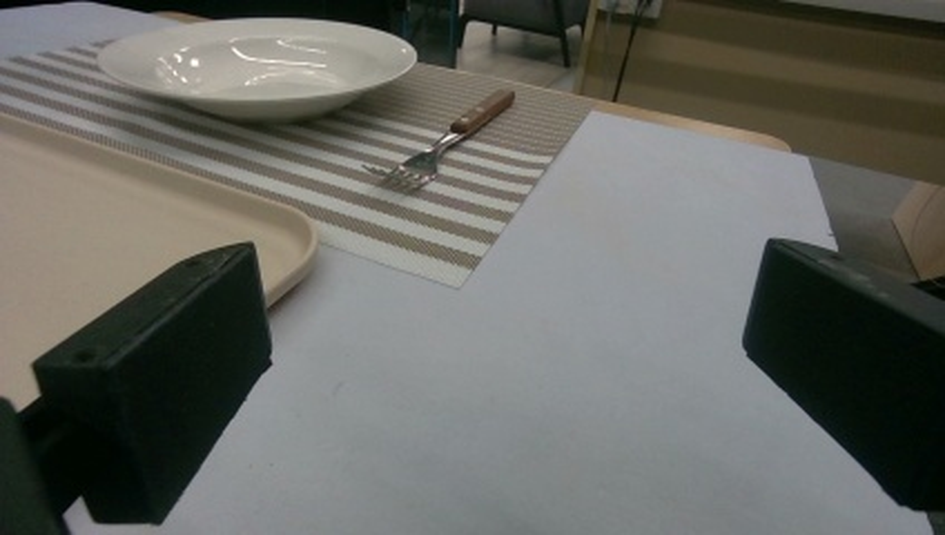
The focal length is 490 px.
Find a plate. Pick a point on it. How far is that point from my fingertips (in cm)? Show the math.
Where the fingertips would meet: pixel (510, 295), depth ≈ 11.2 cm
Plate: pixel (255, 70), depth ≈ 39.8 cm
Ahead = object depth − fingertip depth = 39.8 − 11.2 = 28.6 cm
Right of the fingertips ≈ -18.8 cm
Down from the fingertips ≈ -16.9 cm
Total distance = √(ahead² + right² + down²) = √(28.6² + (-18.8)² + (-16.9)²) = 38.2 cm
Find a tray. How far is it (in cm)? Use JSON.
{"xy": [105, 215], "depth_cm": 22.8}
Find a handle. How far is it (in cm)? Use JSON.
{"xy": [486, 110], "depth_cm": 36.2}
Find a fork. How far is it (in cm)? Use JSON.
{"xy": [411, 174], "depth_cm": 29.1}
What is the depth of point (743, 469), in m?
0.148
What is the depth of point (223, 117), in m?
0.313
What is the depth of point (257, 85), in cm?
38.2
